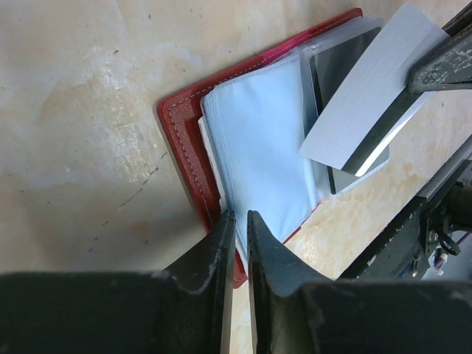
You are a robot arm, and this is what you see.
How much farther forward along the tool axis is the dark card @ (336, 63) than the fingertips? Answer in a sentence.
The fingertips would draw even with the dark card @ (336, 63) after a forward move of 2.9in.
How much farther forward along the tool axis is the credit card @ (372, 95) than the fingertips? Answer in a sentence.
The fingertips would draw even with the credit card @ (372, 95) after a forward move of 2.4in.
Looking at the image, does the credit card @ (372, 95) sit to the right of the end effector?
yes
